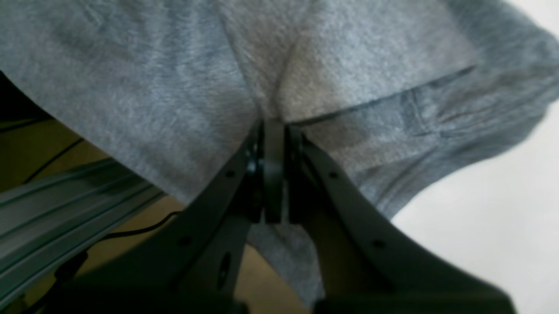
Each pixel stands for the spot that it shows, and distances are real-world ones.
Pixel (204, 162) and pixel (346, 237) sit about 14 cm from each other.
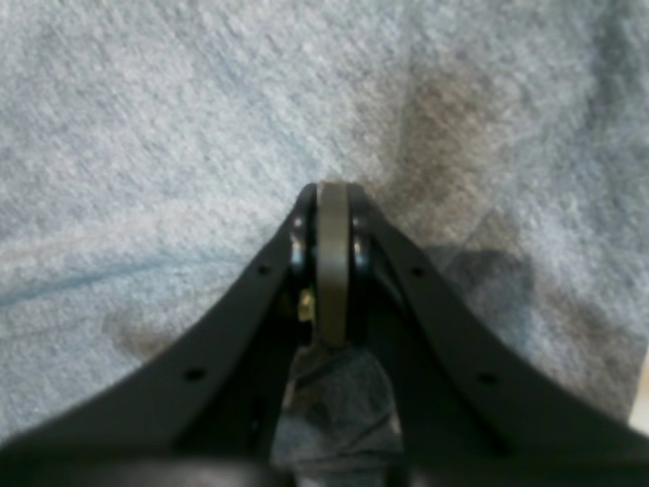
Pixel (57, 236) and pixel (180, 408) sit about 13 cm from each other.
